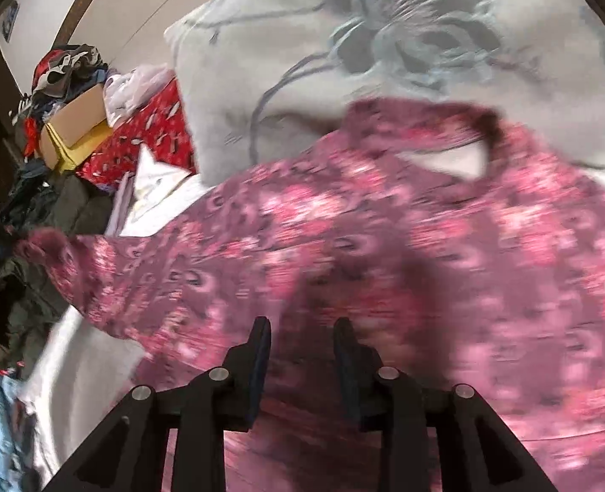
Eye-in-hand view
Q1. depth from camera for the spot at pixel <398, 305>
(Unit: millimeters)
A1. About 128 mm.

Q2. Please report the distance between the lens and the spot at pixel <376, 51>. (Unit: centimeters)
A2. About 17.0 cm.

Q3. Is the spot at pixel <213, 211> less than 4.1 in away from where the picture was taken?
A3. No.

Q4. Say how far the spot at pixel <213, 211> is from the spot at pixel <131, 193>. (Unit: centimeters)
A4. About 43.8 cm.

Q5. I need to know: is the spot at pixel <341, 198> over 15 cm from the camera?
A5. Yes.

